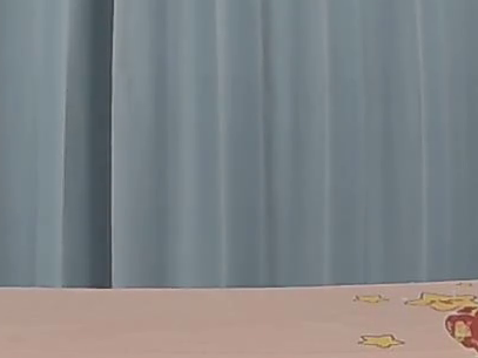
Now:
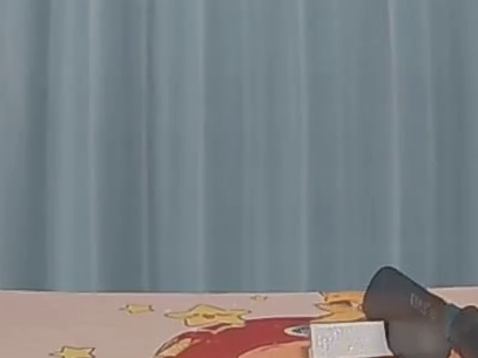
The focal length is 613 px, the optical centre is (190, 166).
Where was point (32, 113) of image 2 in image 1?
[156, 111]
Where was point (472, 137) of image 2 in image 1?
out of view
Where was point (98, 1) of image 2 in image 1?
[221, 0]
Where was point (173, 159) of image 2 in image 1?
[296, 156]
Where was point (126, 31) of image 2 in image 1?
[246, 29]
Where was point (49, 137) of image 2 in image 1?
[173, 136]
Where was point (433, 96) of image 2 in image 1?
out of view
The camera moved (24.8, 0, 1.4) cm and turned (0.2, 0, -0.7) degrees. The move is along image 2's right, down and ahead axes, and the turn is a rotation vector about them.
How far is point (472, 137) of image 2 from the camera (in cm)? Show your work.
Match in image 1: out of view, so can't triangulate
Estimated depth ≈ 118.4 cm
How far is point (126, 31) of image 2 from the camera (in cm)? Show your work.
Match in image 1: (246, 29)
Lens distortion: small
Corrected for the turn = (246, 29) rotated by (-0.2, 0, 0.7) degrees = (248, 32)
Parallax in x = 248 - 126 = 122 px
Pixels from centre = 248 - 190 = 58 px
Depth = (focal length · move right - pixels from centre · move ahead) / parallax = (613 · 24.8 - 58 · 1.4) / 122 = (15202.4 - 81.2) / 122 = 15121.2 / 122 = 123.9 cm
